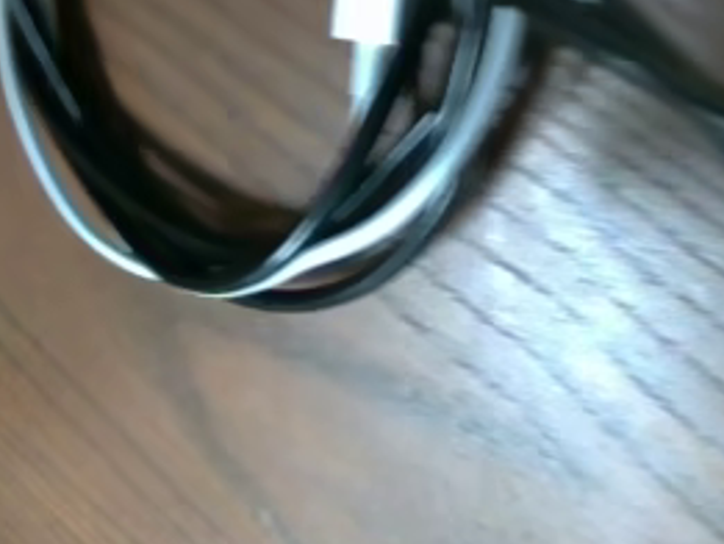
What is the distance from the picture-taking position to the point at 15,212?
0.728ft

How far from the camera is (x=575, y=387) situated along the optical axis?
0.150m

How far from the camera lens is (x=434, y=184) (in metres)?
0.145

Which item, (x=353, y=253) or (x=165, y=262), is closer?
(x=353, y=253)

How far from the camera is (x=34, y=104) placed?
19.6cm

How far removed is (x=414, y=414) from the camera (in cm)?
17.2

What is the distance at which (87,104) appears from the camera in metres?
0.193

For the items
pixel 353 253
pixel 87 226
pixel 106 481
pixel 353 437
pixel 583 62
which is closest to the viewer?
pixel 583 62

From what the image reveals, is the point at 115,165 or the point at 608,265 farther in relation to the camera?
the point at 115,165

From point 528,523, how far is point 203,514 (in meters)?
0.090

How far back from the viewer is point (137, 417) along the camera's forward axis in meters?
0.223

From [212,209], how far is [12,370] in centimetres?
9.9

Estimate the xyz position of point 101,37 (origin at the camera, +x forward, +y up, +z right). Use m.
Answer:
(0.185, 0.047, -0.053)

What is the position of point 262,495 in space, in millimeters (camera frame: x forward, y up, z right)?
(206, -51, -23)

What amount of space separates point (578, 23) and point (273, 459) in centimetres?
11.6

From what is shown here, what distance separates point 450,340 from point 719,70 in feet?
0.214

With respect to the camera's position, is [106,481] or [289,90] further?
[106,481]

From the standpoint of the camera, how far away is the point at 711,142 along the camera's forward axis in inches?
4.93

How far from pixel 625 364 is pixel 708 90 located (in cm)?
4.6

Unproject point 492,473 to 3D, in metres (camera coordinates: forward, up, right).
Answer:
(0.166, -0.037, 0.024)

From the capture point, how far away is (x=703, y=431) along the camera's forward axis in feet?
0.458

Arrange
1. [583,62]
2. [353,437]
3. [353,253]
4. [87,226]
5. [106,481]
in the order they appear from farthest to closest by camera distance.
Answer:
[106,481], [87,226], [353,437], [353,253], [583,62]

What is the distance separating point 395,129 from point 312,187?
24 millimetres
